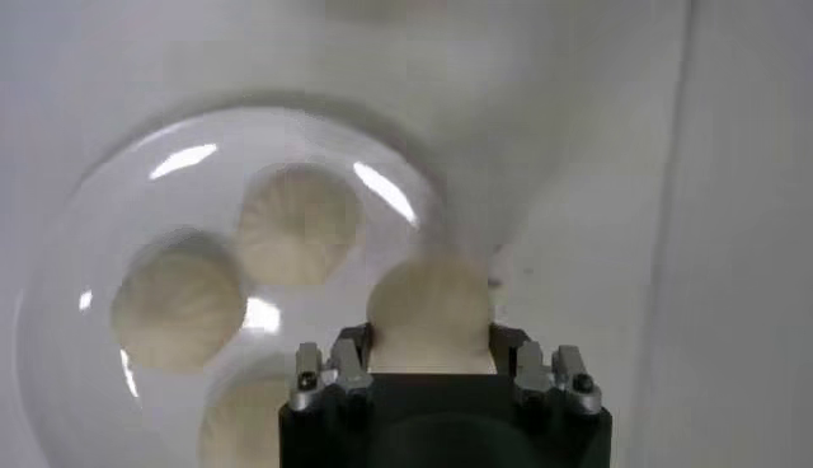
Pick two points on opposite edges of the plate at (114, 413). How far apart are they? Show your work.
Real size ~ 34.5 cm
Edge pixels: (28, 419), (360, 132)
Apparent size = sqrt((360 - 28)**2 + (419 - 132)**2) = 439 px
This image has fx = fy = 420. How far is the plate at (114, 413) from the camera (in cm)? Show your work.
Depth = focal length * real size / apparent size = 420 * 34.5 / 439 = 33.0 cm
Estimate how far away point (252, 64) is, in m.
0.349
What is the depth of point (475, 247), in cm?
39.4
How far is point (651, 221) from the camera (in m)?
0.431
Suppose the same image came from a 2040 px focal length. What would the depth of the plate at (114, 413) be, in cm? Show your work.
Depth = focal length * real size / apparent size = 2040 * 34.5 / 439 = 160.3 cm
